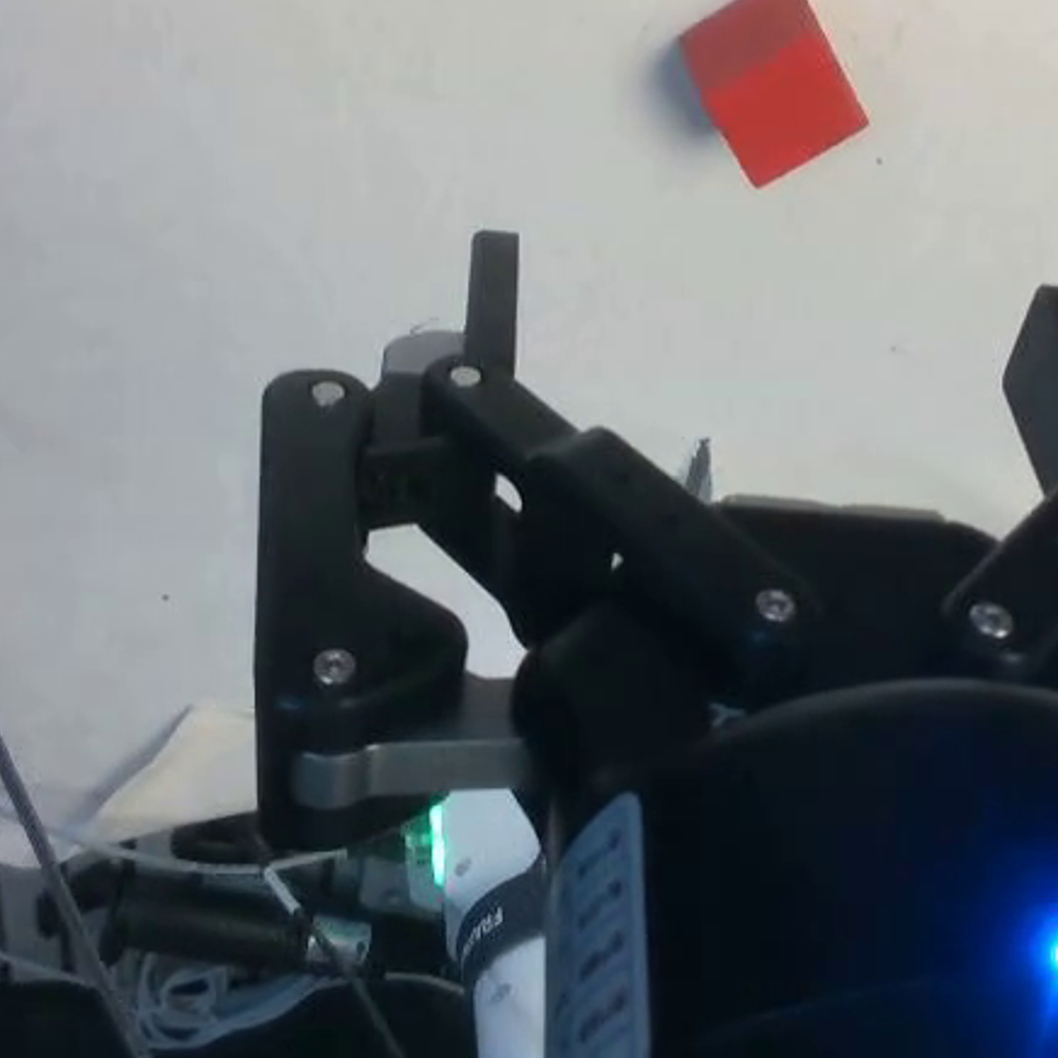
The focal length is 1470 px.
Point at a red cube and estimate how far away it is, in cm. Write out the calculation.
Location: (775, 76)
Edge pixels: (727, 2), (810, 159)
Apparent span = √((810 - 727)² + (159 - 2)²) = 178 px
Real span ≈ 6.8 cm
Depth = focal length × real span / apparent span = 1470 × 6.8 / 178 = 56.2 cm
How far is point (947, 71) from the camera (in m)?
0.605
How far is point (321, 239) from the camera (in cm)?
62.5
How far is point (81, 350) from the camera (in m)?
0.649
